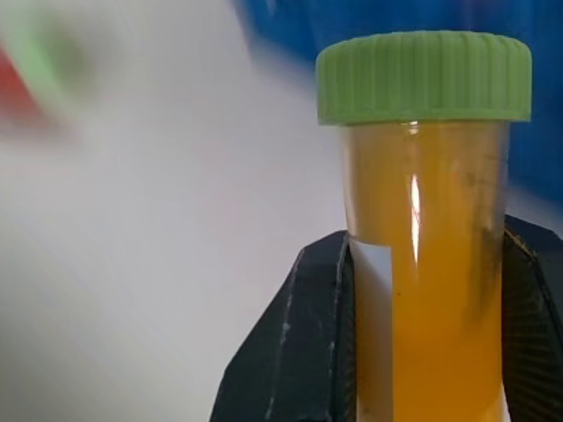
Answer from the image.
### From the green cap at 425,77, is the yellow test tube down or up in the frame?
Down.

### Looking at the gripper camera image, is the green cap at 425,77 wider than 0.9 inches? Return a boolean.
False

### Holding the camera still, in which sideways direction must the green cap at 425,77 be moved to be centred in the image?
Left.

### Does the yellow test tube need to be pushed right or left to be horizontally centred in the photo?
Left.

